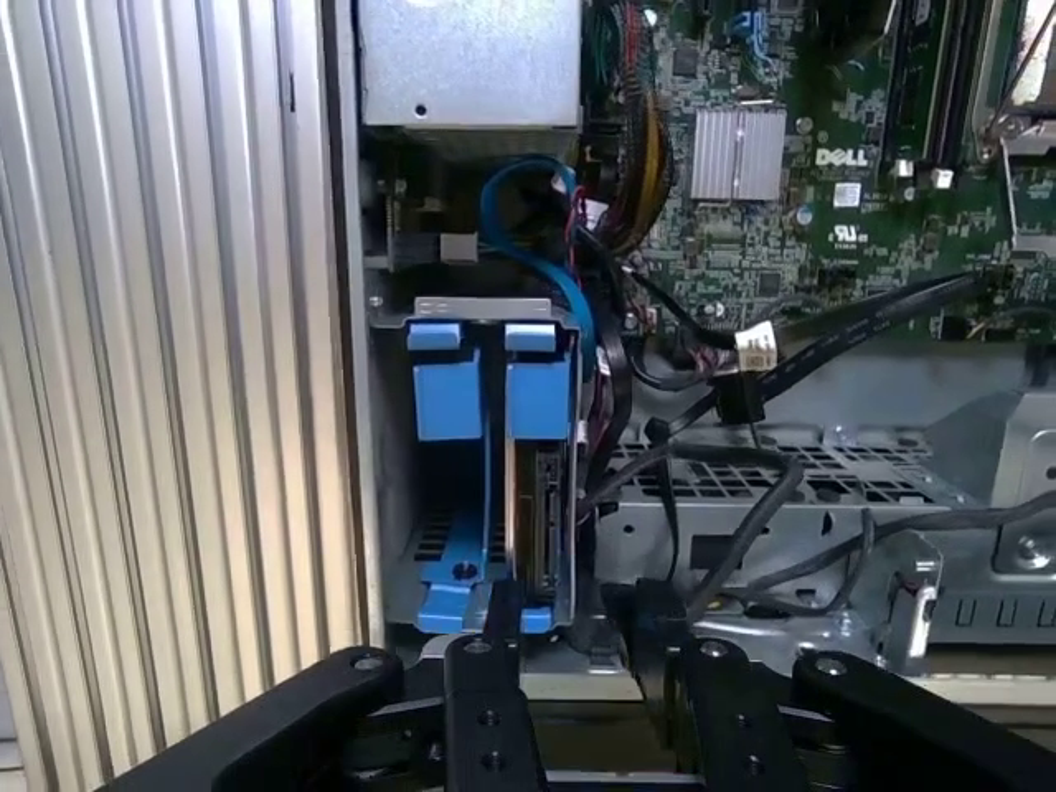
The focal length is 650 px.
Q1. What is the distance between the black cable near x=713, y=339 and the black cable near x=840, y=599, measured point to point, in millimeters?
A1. 143mm.

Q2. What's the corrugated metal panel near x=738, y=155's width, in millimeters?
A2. 43mm.

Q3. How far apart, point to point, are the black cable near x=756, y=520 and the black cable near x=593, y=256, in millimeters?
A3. 134mm.

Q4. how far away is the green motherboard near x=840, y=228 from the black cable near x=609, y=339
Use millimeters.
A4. 164mm.

